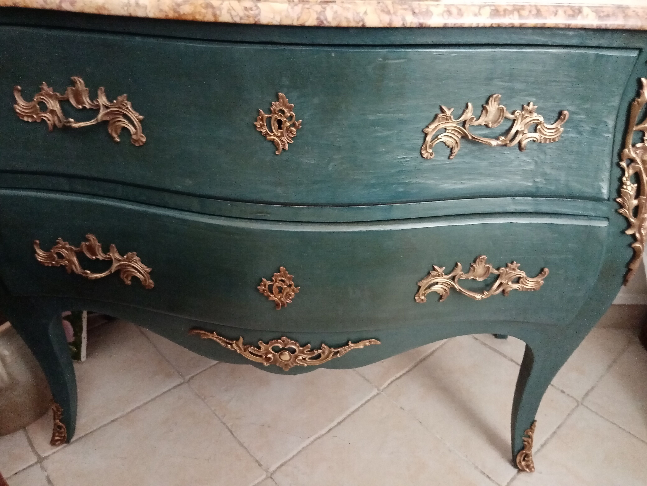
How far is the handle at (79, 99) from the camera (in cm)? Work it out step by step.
Endpoints: (14, 95), (142, 117)
True size ≈ 17.4 cm
Apparent size = √((142 − 14)² + (117 − 95)²) = 130 px
Focal length ≈ 490 px
Depth = focal length × true size ÷ apparent size = 490 × 17.4 ÷ 130 = 65.6 cm
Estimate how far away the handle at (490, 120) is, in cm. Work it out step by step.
Endpoints: (423, 131), (568, 117)
True size ≈ 18.9 cm
Apparent size = √((568 − 423)² + (131 − 117)²) = 146 px
Depth = focal length × true size ÷ apparent size = 490 × 18.9 ÷ 146 = 63.4 cm
